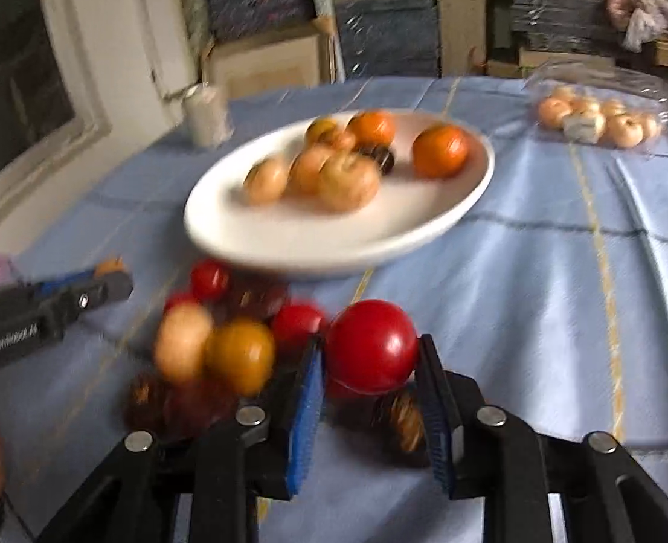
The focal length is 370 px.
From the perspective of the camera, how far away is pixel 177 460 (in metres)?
0.070

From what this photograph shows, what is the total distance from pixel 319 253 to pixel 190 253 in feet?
0.408

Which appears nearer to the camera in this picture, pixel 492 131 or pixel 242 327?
pixel 242 327

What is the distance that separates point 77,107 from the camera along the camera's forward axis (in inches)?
43.44

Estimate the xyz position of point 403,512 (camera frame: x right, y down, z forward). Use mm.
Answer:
(26, 101, 129)

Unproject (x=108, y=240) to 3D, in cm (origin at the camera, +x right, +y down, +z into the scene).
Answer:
(-25.7, -3.2, 36.4)

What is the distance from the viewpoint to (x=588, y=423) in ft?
0.433

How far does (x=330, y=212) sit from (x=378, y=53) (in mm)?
1214

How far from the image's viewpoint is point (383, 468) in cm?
14.7

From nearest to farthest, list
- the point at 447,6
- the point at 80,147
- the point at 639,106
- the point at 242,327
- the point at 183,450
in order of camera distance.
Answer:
the point at 183,450 < the point at 242,327 < the point at 639,106 < the point at 447,6 < the point at 80,147

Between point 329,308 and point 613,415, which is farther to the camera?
point 329,308

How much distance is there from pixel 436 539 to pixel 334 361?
0.086 m

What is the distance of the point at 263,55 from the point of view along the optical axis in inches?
50.34

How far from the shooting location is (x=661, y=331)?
0.486ft

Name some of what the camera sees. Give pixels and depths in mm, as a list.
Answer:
- red tomato (372, 347): 113 mm

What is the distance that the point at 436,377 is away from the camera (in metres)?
0.093

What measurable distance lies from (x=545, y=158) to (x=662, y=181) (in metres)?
0.127

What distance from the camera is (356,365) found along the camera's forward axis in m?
0.114
